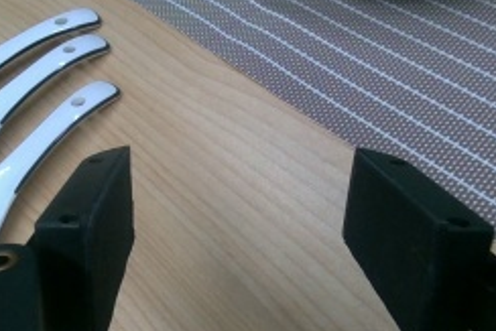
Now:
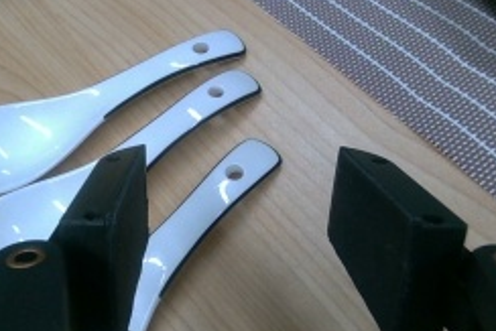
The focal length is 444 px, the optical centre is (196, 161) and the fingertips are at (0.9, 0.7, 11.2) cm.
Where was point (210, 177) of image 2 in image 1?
[60, 107]
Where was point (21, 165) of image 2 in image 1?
out of view
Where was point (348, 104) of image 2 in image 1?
[175, 48]
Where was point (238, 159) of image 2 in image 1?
[83, 93]
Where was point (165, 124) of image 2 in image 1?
[29, 76]
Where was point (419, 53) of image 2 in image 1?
[230, 5]
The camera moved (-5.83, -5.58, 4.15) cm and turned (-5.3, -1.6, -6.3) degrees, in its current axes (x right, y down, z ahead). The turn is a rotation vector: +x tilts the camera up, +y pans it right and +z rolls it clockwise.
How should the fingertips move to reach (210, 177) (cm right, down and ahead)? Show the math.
Match in image 1: (60, 107)
Lens distortion: small
Corrected for the turn = (60, 107) rotated by (5.3, 1.6, 6.3) degrees = (80, 51)
Shift in x = 80 - 210 = -130 px
Pixels from centre = 80 - 196 = -116 px
Depth = (focal length * move right - pixels from centre * move ahead) / shift = (444 * (-5.83) - (-116) * 4.15) / (-130) = (-2588.52 - (-481.4)) / (-130) = -2107.12 / (-130) = 16.2 cm
Right of the camera = (x - centre x) * depth / focal length = (210 - 196) * 16.2 / 444 = 0.5 cm
Down from the camera = (y - centre y) * depth / focal length = (177 - 161) * 16.2 / 444 = 0.6 cm
Offset = (right, down, depth) - fingertips = (0.5, 0.6, 16.2) - (0.9, 0.7, 11.2) = (-0.4, -0.1, 5.0) cm
Between the fingers? no
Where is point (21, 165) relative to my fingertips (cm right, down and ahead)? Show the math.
Match in image 1: out of view, so can't triangulate
Depth ~ 17.4 cm
Right of the camera = (x - centre x) * depth / focal length = (21 - 196) * 17.4 / 444 = -6.9 cm
Down from the camera = (y - centre y) * depth / focal length = (165 - 161) * 17.4 / 444 = 0.2 cm
Offset = (right, down, depth) - fingertips = (-6.9, 0.2, 17.4) - (0.9, 0.7, 11.2) = (-7.8, -0.5, 6.2) cm
Between the fingers? no
